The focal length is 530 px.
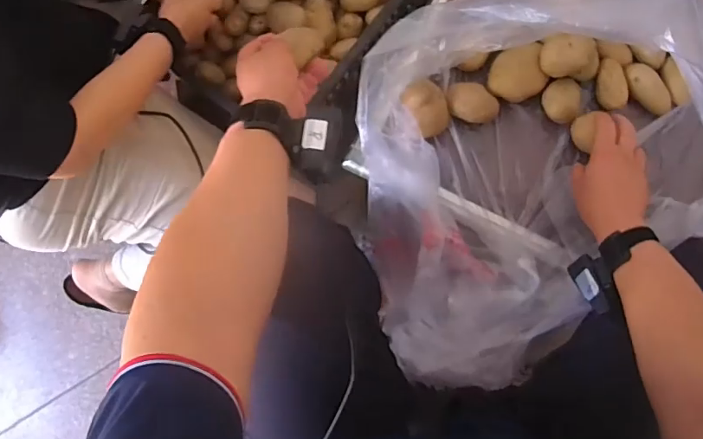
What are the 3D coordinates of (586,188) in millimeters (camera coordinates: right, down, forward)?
(270, -30, 570)

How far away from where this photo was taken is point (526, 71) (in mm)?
650

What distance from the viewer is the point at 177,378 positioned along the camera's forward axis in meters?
0.299

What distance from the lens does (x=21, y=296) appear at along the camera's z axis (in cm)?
107.5

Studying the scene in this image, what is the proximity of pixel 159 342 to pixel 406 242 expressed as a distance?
1.123 feet

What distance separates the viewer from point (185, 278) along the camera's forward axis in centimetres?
35.2

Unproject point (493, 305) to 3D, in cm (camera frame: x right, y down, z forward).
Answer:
(16.2, 10.0, 59.2)

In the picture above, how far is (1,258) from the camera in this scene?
112.3 centimetres

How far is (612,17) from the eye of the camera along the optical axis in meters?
0.490

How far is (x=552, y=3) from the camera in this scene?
52.7 centimetres

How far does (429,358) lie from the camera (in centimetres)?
59.8

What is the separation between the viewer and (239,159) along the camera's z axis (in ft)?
1.438

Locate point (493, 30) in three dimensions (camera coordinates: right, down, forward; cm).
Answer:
(17.3, -22.2, 59.4)
